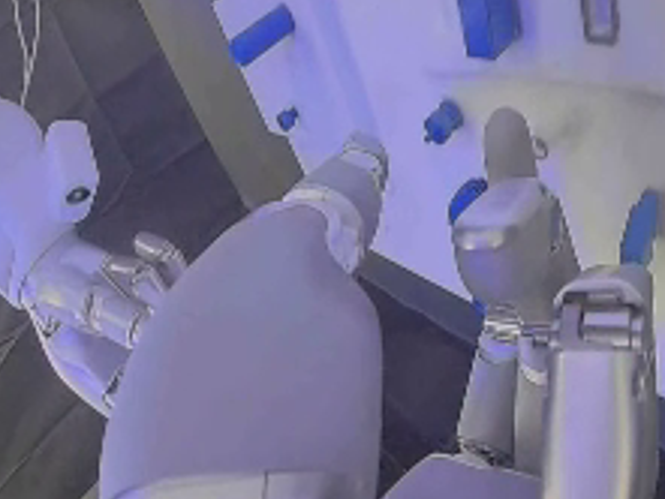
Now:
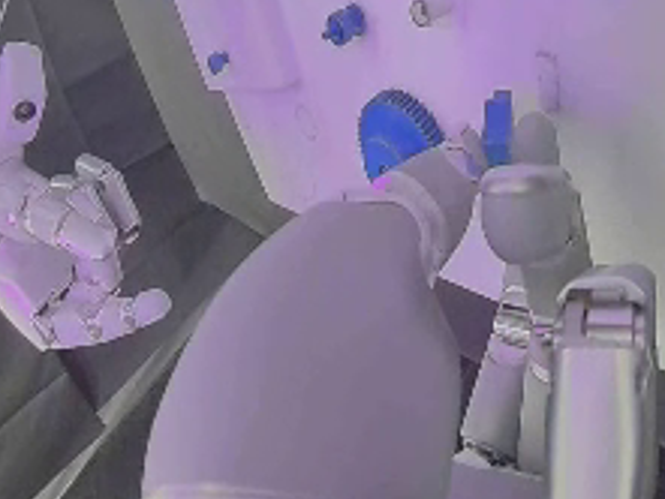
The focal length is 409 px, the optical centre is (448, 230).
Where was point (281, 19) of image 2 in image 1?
[363, 95]
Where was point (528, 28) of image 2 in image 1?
[641, 173]
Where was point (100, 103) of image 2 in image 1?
[136, 111]
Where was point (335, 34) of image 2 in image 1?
[435, 137]
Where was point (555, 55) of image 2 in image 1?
[664, 199]
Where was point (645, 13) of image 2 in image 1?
out of view
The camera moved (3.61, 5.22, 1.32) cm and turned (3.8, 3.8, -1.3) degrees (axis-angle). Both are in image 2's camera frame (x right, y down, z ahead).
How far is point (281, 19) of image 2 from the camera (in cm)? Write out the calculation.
Match in image 1: (363, 95)
Lens distortion: too large to triangulate
Depth ≈ 22.6 cm
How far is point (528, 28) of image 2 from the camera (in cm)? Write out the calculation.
Match in image 1: (641, 173)
Lens distortion: too large to triangulate
Depth ≈ 14.0 cm
